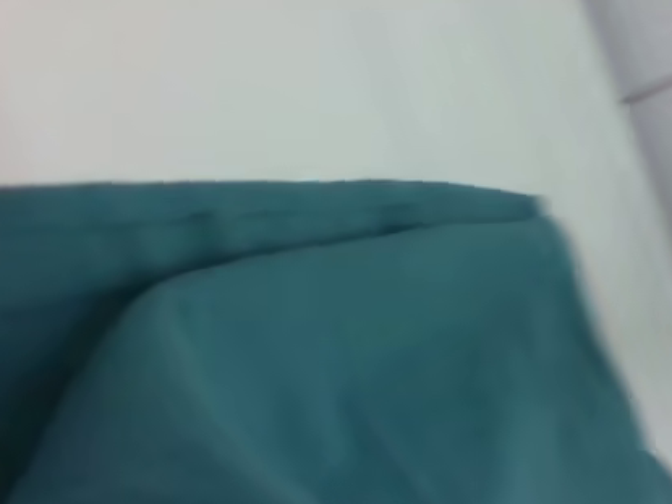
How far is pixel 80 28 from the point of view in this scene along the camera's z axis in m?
0.32

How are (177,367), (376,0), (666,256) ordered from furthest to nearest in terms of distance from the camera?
(666,256), (376,0), (177,367)

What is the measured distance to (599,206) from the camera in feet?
2.46

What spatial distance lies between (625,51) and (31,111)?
69.1 cm

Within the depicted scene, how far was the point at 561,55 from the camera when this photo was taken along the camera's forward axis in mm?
800

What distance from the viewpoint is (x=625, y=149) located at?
87.6cm

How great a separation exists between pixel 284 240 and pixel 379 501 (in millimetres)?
102

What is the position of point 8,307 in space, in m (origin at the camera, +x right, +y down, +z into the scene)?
(-0.086, 0.014, 0.256)

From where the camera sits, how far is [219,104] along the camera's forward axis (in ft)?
1.22

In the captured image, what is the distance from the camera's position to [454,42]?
606 millimetres

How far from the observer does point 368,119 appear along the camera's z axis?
47.5 centimetres

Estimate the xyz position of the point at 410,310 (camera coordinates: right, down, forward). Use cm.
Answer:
(3.1, 2.4, 40.6)

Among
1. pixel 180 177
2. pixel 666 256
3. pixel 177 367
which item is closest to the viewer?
pixel 177 367

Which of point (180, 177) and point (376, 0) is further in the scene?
point (376, 0)

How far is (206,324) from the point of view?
0.994 feet

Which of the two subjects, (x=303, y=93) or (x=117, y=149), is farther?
(x=303, y=93)

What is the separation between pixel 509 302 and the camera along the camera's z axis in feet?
1.61

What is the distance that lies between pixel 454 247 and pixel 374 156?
0.187 feet

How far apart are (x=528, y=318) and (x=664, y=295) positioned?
0.36 m

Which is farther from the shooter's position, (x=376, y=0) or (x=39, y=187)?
(x=376, y=0)

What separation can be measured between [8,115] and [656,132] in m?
0.70

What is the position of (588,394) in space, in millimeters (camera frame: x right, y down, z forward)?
(138, 78, 543)

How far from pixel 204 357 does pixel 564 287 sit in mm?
316
